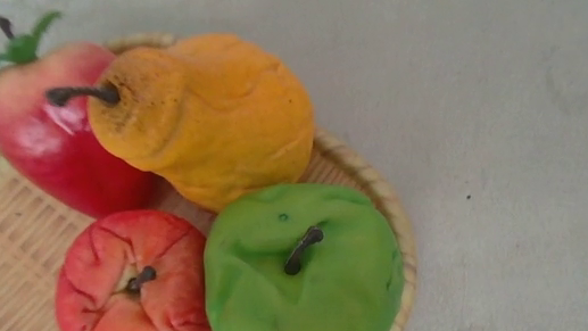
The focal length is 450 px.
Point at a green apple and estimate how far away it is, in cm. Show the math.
Pixel: (303, 283)
Edges: (205, 288), (403, 278)
Apparent span = sqrt((403 - 205)^2 + (288 - 278)^2) = 198 px
Real span: about 6.3 cm
Depth = focal length * real span / apparent span = 450 * 6.3 / 198 = 14.3 cm
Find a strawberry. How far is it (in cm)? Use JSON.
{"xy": [54, 130], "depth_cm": 16.5}
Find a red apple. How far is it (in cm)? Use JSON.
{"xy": [133, 291], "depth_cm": 15.2}
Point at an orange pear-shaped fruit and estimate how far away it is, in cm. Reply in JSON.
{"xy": [214, 113], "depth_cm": 13.8}
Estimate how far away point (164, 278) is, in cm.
15.0
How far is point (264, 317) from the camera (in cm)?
13.5
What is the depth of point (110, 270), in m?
0.150
